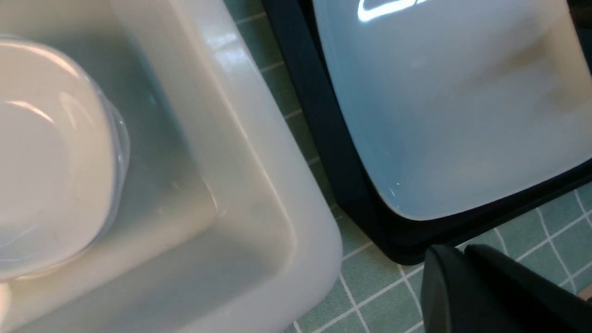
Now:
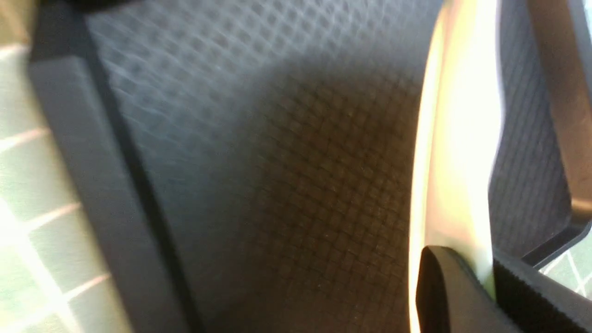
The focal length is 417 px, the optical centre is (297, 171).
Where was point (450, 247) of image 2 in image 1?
moved
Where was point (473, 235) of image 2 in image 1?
moved
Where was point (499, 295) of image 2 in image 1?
on the gripper
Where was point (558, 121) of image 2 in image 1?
out of view
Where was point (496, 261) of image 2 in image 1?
on the gripper
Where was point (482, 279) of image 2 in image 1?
on the gripper
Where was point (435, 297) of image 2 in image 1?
on the gripper
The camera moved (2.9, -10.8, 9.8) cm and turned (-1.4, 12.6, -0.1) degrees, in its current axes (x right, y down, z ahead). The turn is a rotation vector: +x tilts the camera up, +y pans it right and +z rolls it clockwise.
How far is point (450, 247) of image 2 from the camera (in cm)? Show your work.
Match in image 1: it moved, so can't triangulate
Estimated depth ≈ 11.0 cm
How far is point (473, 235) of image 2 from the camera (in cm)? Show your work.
Match in image 1: it moved, so can't triangulate
Estimated depth ≈ 10.3 cm
